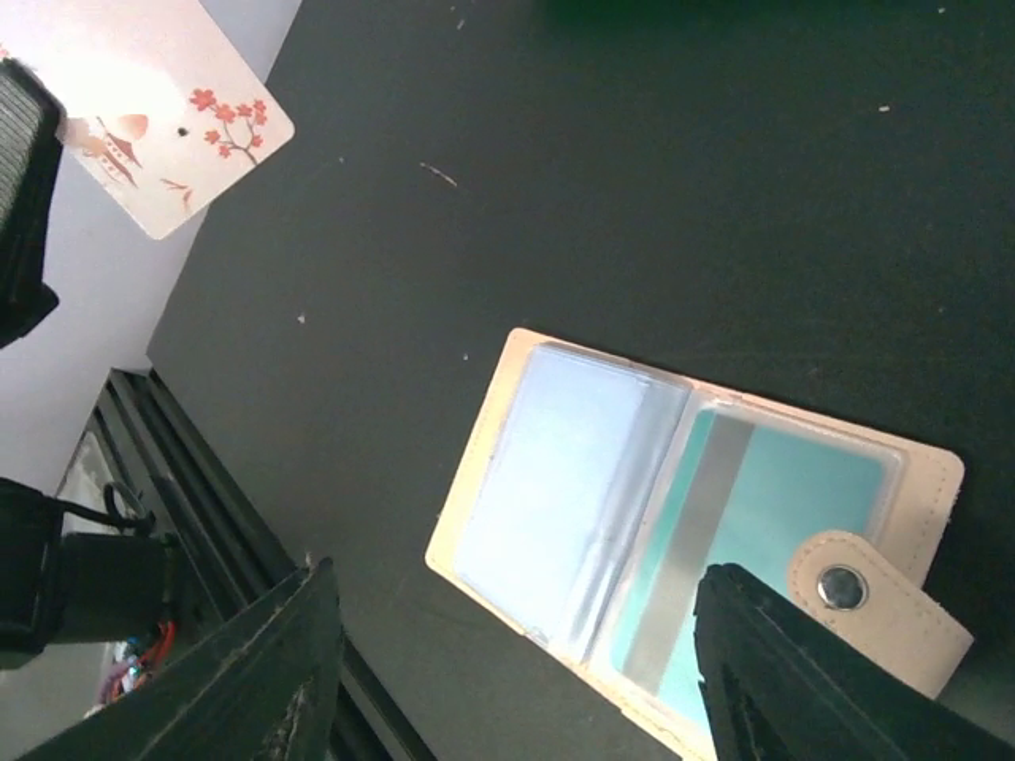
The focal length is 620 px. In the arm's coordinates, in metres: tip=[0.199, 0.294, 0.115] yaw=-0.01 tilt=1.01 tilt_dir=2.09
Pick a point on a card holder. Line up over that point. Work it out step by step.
Card holder: pixel (614, 476)
Spot straight below the gripper: (759, 609)
Error right in the picture ≈ -0.040 m
Error up in the picture ≈ 0.043 m
Picture right, in the arm's axes = (cos(yaw), sin(yaw)) = (cos(-0.01), sin(-0.01)) = (1.000, -0.010)
Picture up, in the arm's axes = (-sin(yaw), cos(yaw)) = (0.010, 1.000)
Move = error right * picture right + error up * picture up = -0.040 * (1.000, -0.010) + 0.043 * (0.010, 1.000) = (-0.040, 0.043) m
Target = tip + move = (0.199, 0.294) + (-0.040, 0.043) = (0.159, 0.337) m
Length of the move = sqrt((-0.040)^2 + 0.043^2) = 0.059 m
Lined up before moving (within 0.02 m)? 0.059 >= 0.02, so no
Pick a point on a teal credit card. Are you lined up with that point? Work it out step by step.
Teal credit card: pixel (755, 487)
Spot straight below the gripper: (759, 609)
Error right in the picture ≈ 0.006 m
Error up in the picture ≈ 0.033 m
Picture right, in the arm's axes = (cos(yaw), sin(yaw)) = (cos(-0.01), sin(-0.01)) = (1.000, -0.010)
Picture up, in the arm's axes = (-sin(yaw), cos(yaw)) = (0.010, 1.000)
Move = error right * picture right + error up * picture up = 0.006 * (1.000, -0.010) + 0.033 * (0.010, 1.000) = (0.006, 0.033) m
Target = tip + move = (0.199, 0.294) + (0.006, 0.033) = (0.205, 0.327) m
Length of the move = sqrt(0.006^2 + 0.033^2) = 0.034 m
Lined up (within 0.02 m)? 0.034 >= 0.02, so no
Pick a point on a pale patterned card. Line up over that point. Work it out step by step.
Pale patterned card: pixel (170, 118)
Spot straight below the gripper: (759, 609)
Error right in the picture ≈ -0.086 m
Error up in the picture ≈ 0.120 m
Picture right, in the arm's axes = (cos(yaw), sin(yaw)) = (cos(-0.01), sin(-0.01)) = (1.000, -0.010)
Picture up, in the arm's axes = (-sin(yaw), cos(yaw)) = (0.010, 1.000)
Move = error right * picture right + error up * picture up = -0.086 * (1.000, -0.010) + 0.120 * (0.010, 1.000) = (-0.085, 0.121) m
Target = tip + move = (0.199, 0.294) + (-0.085, 0.121) = (0.114, 0.415) m
Length of the move = sqrt((-0.085)^2 + 0.121^2) = 0.148 m
Lined up before moving (within 0.02 m)? 0.148 >= 0.02, so no
